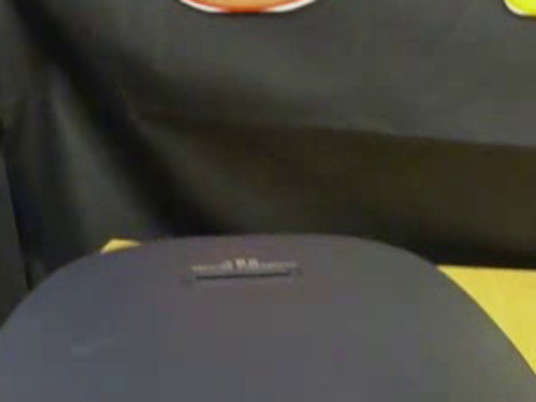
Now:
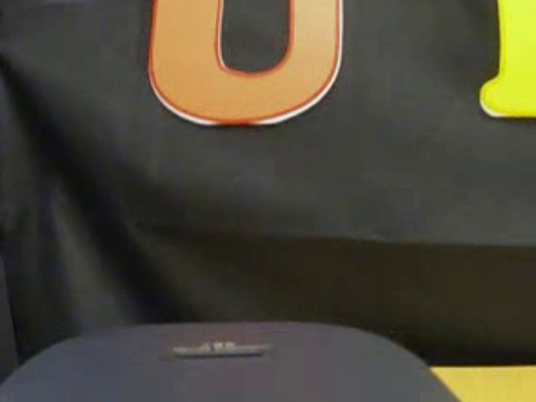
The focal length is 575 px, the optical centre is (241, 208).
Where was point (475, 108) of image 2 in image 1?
[498, 4]
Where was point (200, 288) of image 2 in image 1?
[209, 179]
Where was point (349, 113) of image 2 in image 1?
[365, 2]
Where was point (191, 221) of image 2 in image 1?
[198, 114]
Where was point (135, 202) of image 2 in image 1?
[139, 96]
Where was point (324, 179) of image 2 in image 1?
[338, 71]
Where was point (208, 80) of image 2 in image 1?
out of view
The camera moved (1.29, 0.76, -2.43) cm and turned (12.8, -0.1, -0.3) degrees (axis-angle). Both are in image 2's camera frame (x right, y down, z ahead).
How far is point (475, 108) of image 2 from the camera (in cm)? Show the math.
Same point in image 1: (498, 4)
Lens distortion: too large to triangulate
Depth by eye ≈ 59.7 cm
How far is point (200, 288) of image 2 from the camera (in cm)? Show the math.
Same point in image 1: (209, 179)
Lens distortion: too large to triangulate
Depth by eye ≈ 74.2 cm
